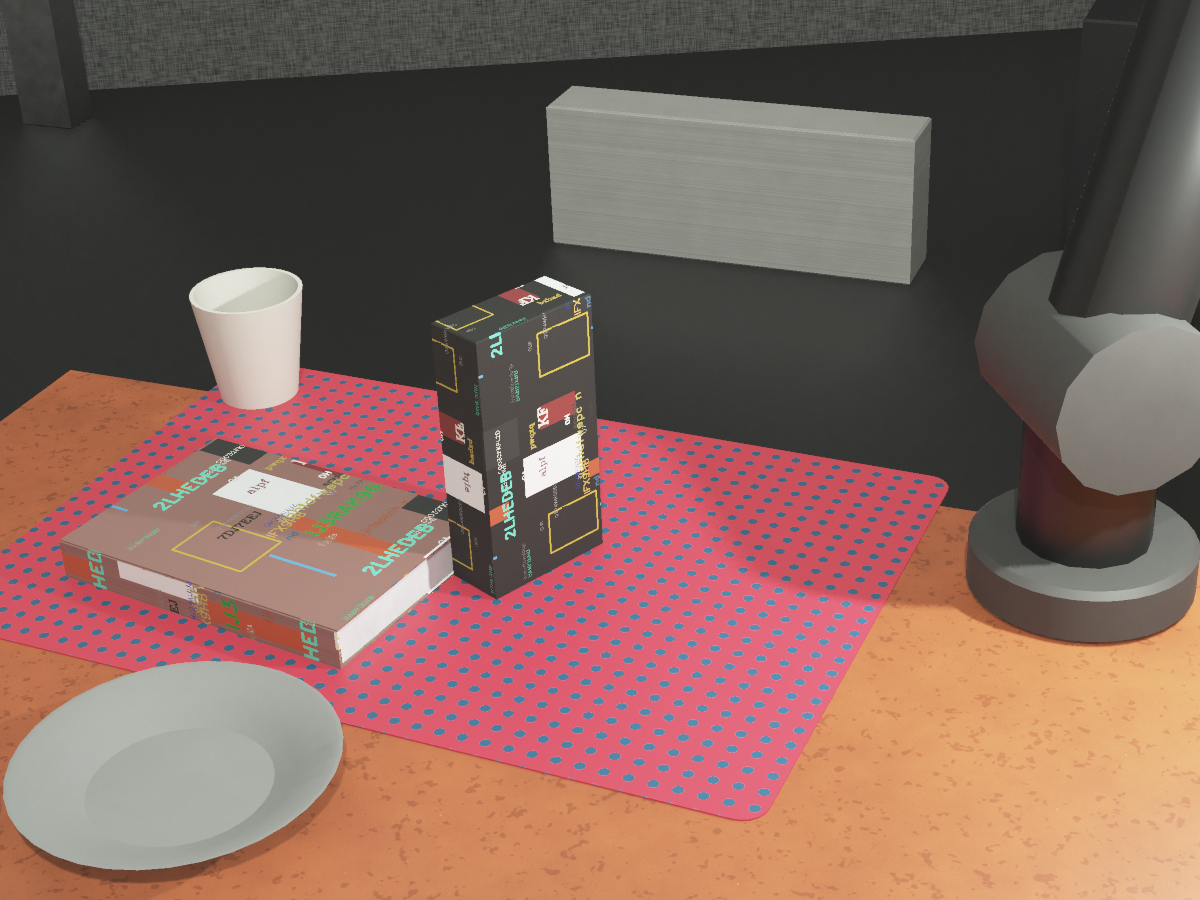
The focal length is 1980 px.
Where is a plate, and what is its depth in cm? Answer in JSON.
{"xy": [173, 765], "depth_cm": 104.4}
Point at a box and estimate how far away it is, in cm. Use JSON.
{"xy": [519, 434], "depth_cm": 114.2}
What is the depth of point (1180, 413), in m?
1.058
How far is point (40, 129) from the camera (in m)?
4.348
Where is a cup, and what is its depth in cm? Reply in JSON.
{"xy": [251, 339], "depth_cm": 137.0}
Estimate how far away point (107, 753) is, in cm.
105.4
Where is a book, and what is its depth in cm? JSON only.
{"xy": [269, 550], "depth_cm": 118.6}
